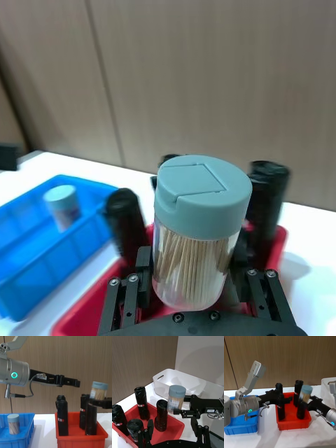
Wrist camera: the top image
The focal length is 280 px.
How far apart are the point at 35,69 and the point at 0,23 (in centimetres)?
13.8

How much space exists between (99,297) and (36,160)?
655mm

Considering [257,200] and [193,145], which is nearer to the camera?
[257,200]

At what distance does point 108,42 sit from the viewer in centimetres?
57.7

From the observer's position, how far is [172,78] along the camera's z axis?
53.0 centimetres

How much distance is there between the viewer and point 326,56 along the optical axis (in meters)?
0.375

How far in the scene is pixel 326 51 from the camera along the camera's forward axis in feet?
1.219

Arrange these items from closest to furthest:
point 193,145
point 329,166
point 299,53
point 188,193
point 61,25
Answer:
point 188,193 < point 299,53 < point 329,166 < point 193,145 < point 61,25

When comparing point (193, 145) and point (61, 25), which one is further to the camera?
point (61, 25)

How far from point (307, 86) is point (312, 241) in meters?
0.239

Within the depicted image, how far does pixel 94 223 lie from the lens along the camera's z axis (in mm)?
446

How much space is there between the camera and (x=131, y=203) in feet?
0.906

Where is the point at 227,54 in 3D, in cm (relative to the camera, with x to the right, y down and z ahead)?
(9.9, -18.8, 45.2)

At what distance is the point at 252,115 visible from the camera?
1.558 ft

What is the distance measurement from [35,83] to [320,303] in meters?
0.810

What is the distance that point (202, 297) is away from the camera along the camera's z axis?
14.2cm

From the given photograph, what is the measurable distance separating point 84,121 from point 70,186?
0.289 meters

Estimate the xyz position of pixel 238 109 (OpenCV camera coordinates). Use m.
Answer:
(0.126, -0.104, 0.483)

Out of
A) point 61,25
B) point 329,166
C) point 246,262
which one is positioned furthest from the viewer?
point 61,25

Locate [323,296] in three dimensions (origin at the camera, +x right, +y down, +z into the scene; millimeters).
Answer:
(194, 161, 331)

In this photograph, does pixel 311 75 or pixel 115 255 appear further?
pixel 115 255

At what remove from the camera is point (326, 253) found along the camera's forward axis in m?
0.388

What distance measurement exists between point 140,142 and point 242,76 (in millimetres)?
291
